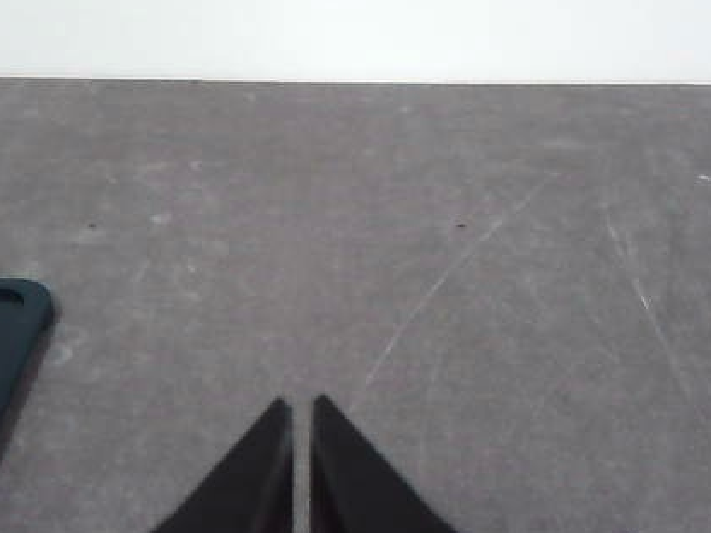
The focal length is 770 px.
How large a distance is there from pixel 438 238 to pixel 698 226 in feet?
0.544

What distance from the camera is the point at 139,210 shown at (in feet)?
1.519

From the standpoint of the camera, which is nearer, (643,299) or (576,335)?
(576,335)

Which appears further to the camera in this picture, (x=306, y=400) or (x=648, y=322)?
(x=648, y=322)

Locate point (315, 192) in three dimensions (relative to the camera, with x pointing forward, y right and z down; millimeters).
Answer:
(502, -26, -49)

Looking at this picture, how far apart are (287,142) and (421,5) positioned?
20.3 cm

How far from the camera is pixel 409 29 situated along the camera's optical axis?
686 millimetres

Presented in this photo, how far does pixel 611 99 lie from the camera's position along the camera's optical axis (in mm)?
699

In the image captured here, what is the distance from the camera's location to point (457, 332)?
1.239ft

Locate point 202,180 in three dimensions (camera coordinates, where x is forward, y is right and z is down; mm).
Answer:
(507, -102, -58)

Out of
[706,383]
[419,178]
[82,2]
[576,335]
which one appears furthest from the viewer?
[82,2]

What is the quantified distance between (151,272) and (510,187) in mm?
251

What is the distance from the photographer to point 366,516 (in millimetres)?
86

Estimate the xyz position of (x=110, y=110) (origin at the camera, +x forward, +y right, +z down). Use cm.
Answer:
(60.8, -19.8, -12.7)

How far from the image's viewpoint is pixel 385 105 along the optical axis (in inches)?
25.88

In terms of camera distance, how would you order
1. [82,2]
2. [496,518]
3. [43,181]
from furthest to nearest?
1. [82,2]
2. [43,181]
3. [496,518]

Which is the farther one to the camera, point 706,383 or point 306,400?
point 706,383

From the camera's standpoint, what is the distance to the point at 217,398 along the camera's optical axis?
32.4 cm

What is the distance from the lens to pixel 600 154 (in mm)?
588

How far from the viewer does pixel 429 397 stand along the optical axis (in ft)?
1.103

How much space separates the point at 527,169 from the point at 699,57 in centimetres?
29.1

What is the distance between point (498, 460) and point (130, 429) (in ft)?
0.475

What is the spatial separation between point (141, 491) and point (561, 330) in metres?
0.213
